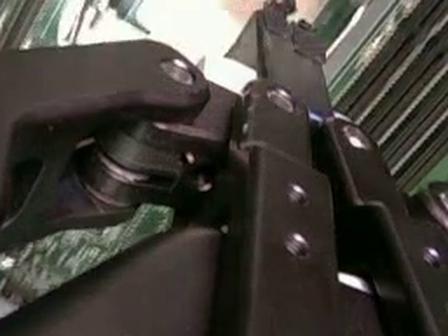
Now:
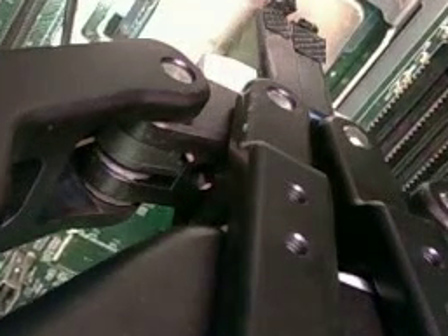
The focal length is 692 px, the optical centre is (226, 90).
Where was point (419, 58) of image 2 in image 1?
[384, 30]
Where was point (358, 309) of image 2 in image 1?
on the gripper
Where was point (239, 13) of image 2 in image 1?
out of view
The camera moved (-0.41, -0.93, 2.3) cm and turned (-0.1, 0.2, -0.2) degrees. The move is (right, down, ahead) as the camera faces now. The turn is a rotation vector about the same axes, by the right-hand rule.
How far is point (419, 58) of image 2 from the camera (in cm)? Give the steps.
In image 1: (384, 30)
Lens distortion: small
Corrected for the turn = (384, 30) rotated by (0.1, -0.2, 0.2) degrees = (382, 29)
Disparity in x = 382 − 419 = -37 px
Pixels from centre = 382 − 226 = 156 px
Depth = (focal length × move right − pixels from centre × move ahead) ÷ disparity = (692 × (-0.41) − 156 × 2.3) ÷ (-37) = (-283.72 − 358.8) ÷ (-37) = -642.52 ÷ (-37) = 17.4 cm
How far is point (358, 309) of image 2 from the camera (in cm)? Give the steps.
In image 1: it moves with the camera, so can't triangulate
Depth by eye ≈ 9.0 cm
